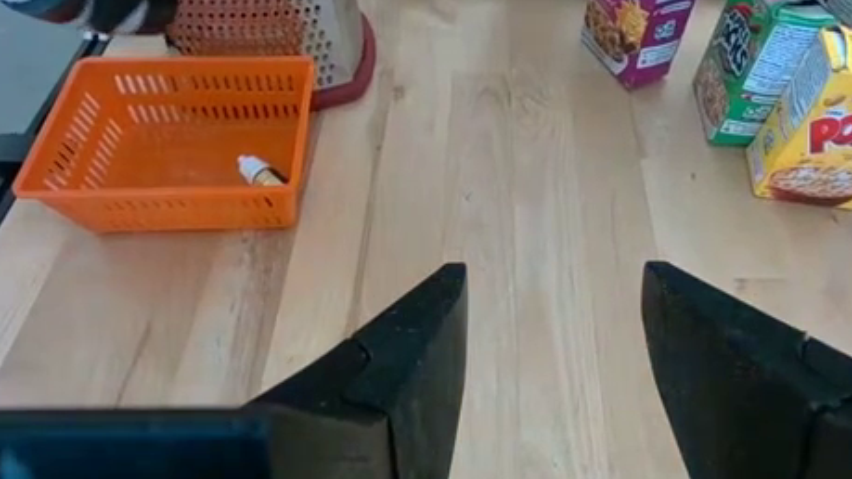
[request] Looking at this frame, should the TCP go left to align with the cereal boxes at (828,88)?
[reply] No
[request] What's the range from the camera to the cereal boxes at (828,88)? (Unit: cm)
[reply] 34
